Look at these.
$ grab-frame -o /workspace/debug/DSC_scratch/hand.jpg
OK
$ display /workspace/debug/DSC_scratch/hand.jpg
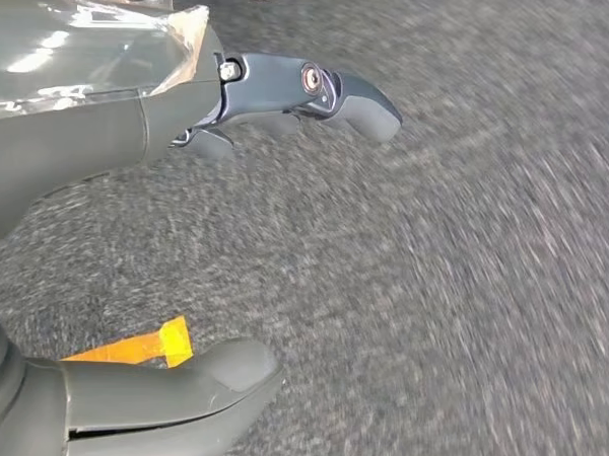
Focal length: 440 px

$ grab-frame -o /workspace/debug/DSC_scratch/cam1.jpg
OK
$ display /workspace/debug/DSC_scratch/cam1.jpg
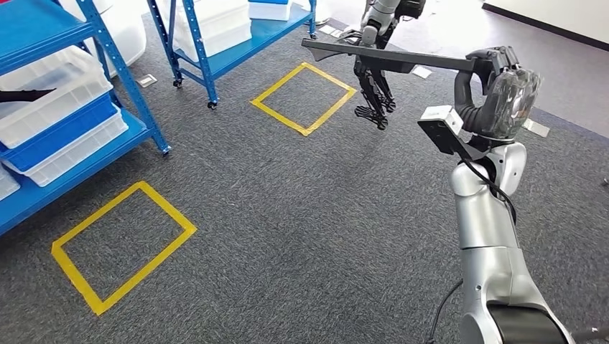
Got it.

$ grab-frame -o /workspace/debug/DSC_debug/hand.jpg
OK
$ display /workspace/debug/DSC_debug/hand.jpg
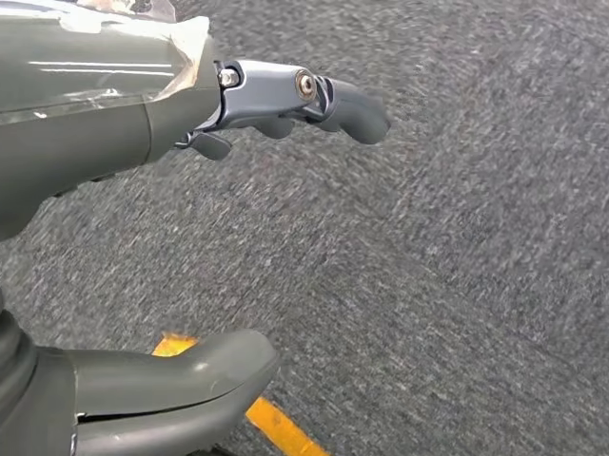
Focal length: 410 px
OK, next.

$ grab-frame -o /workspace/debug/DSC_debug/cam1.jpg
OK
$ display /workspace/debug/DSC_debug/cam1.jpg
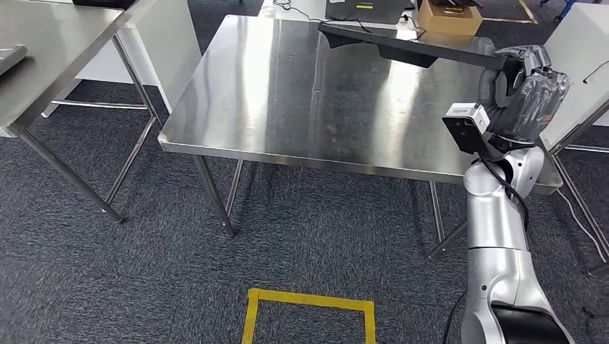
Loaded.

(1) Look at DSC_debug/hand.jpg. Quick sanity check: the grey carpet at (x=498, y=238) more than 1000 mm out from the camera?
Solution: No
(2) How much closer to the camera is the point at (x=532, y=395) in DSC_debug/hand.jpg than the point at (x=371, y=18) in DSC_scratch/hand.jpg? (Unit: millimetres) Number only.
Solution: 141
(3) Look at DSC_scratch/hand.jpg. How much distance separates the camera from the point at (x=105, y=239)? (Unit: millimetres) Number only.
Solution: 689
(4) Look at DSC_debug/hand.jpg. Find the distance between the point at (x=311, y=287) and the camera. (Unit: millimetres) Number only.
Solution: 649
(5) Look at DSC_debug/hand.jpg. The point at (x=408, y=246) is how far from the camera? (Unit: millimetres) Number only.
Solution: 658
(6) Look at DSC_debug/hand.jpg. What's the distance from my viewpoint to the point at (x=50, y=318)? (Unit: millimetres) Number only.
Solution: 646
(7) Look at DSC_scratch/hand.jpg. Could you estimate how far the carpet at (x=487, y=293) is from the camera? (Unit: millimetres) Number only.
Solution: 635
